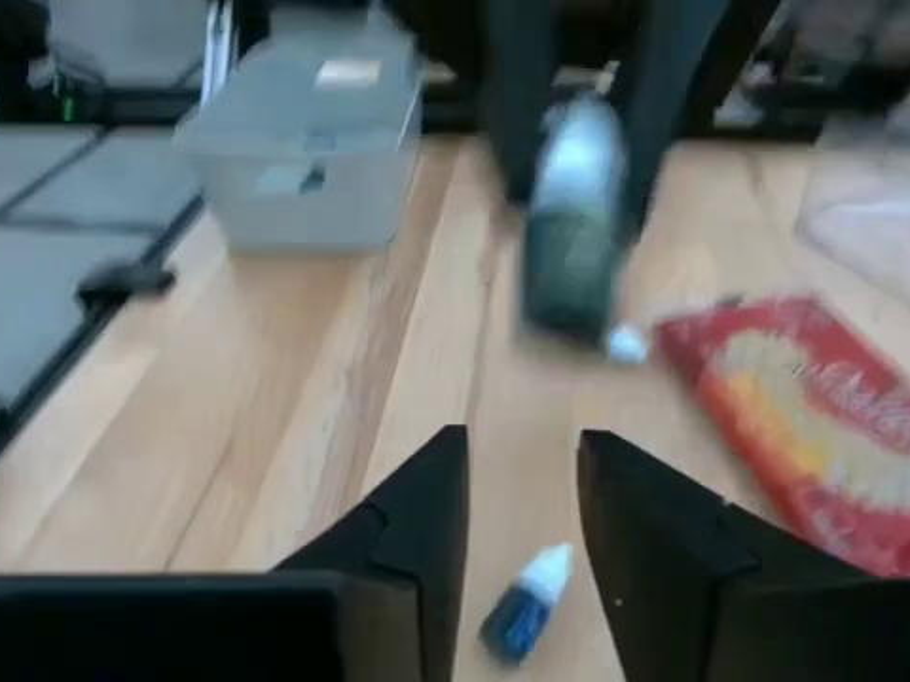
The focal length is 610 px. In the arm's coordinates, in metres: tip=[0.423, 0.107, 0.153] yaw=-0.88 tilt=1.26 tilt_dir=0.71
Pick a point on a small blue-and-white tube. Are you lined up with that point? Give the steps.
Small blue-and-white tube: pixel (526, 597)
Where the gripper would land if lowered straight down: below the image
Offset right in the image ≈ 0.004 m
Offset up in the image ≈ 0.044 m
Image right, in the arm's axes = (cos(yaw), sin(yaw)) = (cos(-0.88), sin(-0.88)) = (0.637, -0.771)
Image up, in the arm's axes = (-sin(yaw), cos(yaw)) = (0.771, 0.637)
Move = offset right * image right + offset up * image up = 0.004 * (0.637, -0.771) + 0.044 * (0.771, 0.637) = (0.036, 0.025) m
New position = tip + move = (0.423, 0.107) + (0.036, 0.025) = (0.459, 0.132) m
Distance to move = sqrt(0.036^2 + 0.025^2) = 0.044 m
Lined up (within 0.02 m)? 0.044 >= 0.02, so no
